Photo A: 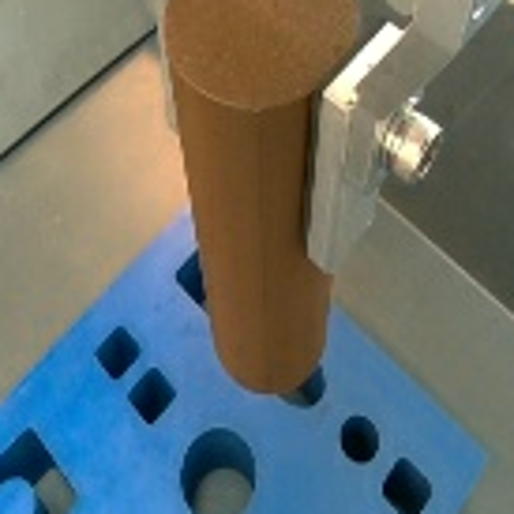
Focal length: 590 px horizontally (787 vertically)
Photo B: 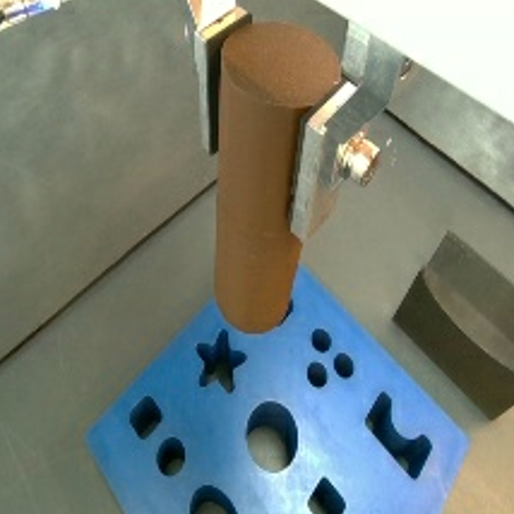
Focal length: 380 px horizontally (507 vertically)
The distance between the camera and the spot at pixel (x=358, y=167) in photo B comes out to 120 mm.
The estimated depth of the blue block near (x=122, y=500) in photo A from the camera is 323 mm.
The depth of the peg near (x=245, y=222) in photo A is 133 mm.
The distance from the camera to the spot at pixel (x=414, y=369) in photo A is 414 mm.
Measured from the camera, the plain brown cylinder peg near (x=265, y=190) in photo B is 136 mm away.
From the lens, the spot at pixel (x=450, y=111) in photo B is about 612 mm away.
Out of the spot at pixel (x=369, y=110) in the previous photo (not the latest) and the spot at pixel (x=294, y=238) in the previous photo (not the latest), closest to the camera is the spot at pixel (x=369, y=110) in the previous photo (not the latest).
